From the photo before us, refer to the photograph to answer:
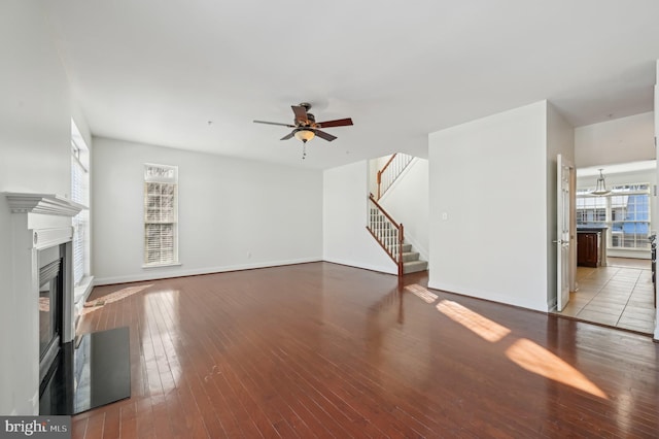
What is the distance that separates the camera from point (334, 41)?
8.38ft

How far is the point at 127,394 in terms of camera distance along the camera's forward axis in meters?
2.11

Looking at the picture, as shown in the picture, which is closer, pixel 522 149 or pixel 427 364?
pixel 427 364

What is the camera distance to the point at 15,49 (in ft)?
5.72

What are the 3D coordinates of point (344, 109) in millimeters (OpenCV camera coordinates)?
(217, -1597, 4070)

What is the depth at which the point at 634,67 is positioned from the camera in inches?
116

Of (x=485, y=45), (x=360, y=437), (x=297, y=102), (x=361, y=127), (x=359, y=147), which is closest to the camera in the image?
(x=360, y=437)

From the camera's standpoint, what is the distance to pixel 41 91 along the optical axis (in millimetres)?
2242

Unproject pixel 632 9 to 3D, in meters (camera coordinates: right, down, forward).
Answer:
(2.34, -1.62, 2.16)

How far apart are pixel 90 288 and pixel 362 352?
4.90 meters

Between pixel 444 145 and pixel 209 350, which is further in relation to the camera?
pixel 444 145

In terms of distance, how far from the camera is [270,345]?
2.92m

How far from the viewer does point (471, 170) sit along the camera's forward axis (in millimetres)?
4625

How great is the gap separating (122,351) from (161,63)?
2.96 meters

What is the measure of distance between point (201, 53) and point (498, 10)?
2.63 m

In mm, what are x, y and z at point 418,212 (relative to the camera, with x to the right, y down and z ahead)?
(2441, -183, 7660)

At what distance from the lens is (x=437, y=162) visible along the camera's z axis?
201 inches

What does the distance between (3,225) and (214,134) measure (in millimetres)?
4066

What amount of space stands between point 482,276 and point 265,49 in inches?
172

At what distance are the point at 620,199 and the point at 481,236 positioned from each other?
861 cm

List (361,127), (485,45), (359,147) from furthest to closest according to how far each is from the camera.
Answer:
(359,147) → (361,127) → (485,45)

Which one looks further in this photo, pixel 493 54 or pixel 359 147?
pixel 359 147

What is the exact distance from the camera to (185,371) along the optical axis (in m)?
2.43
